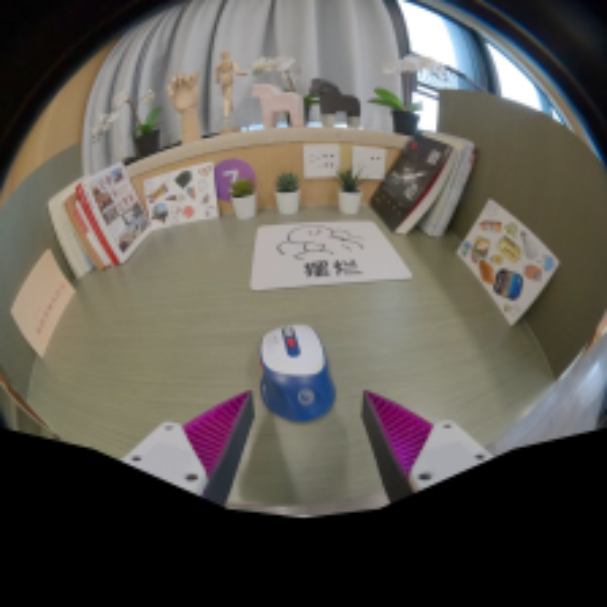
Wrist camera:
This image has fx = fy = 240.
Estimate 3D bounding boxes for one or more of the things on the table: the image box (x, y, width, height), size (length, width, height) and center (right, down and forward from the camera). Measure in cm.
blue and white mouse: [260, 325, 76, 98], [9.4, 6.7, 4.2], [-1.1, 6.8, 22.4] cm

